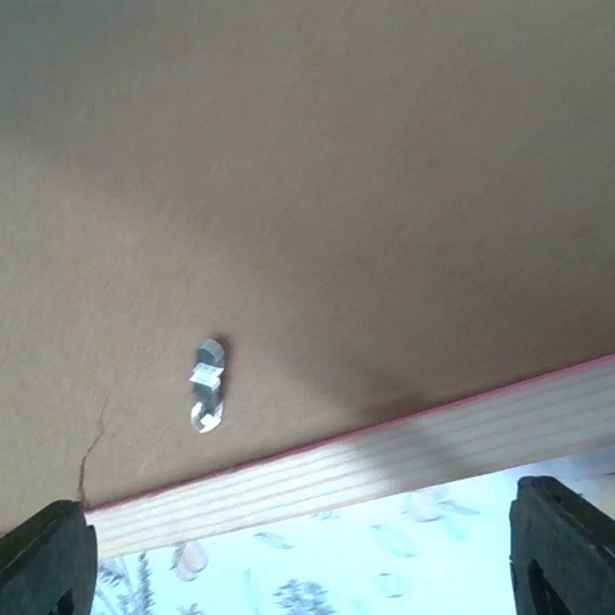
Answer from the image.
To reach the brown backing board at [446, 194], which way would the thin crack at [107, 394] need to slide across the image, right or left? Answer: Right.
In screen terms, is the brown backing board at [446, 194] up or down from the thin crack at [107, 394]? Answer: Up.
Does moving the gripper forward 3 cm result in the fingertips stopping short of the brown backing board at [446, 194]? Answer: Yep.
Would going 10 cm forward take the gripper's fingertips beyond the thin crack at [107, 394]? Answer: Yep.
